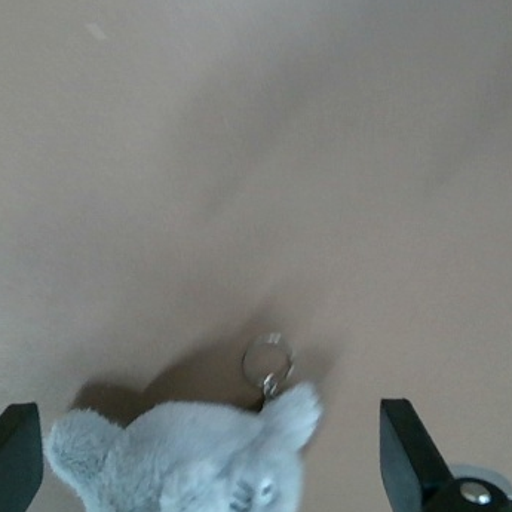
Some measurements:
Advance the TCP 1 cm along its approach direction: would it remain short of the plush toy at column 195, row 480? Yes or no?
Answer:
Yes
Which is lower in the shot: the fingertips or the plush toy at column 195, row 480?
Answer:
The plush toy at column 195, row 480
